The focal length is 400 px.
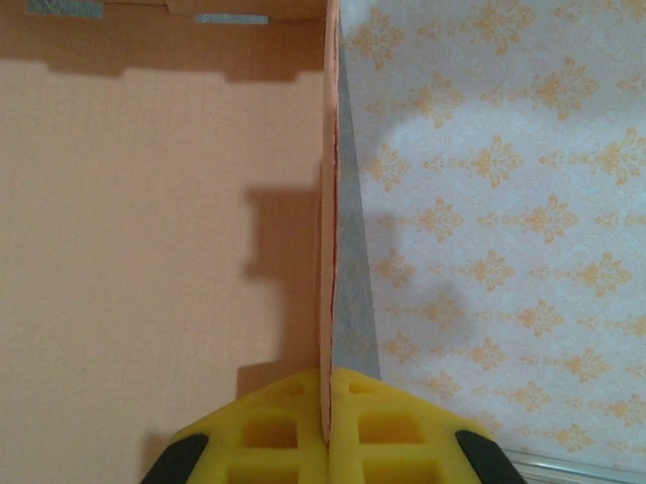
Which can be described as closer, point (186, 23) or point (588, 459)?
point (186, 23)

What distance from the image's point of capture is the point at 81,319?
0.300 feet

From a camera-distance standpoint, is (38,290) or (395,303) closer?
(38,290)

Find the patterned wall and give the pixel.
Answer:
[505,202]

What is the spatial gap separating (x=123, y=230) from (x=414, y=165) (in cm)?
41.5

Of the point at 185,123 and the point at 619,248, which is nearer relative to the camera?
the point at 185,123

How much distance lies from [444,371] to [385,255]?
0.217 m

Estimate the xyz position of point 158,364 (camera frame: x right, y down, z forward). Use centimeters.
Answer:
(-3.9, 2.9, 9.1)

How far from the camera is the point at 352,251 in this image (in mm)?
473

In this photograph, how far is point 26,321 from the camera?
0.091m

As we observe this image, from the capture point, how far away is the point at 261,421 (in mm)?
71

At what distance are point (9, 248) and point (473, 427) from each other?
107 millimetres

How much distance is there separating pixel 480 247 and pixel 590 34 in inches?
9.66

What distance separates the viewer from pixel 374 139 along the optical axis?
1.541 feet

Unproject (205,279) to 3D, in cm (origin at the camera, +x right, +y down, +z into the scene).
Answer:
(-2.9, 1.0, 9.3)

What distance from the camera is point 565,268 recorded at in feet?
1.551

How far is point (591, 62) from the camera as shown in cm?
37.3

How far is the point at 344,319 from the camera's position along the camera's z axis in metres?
0.446
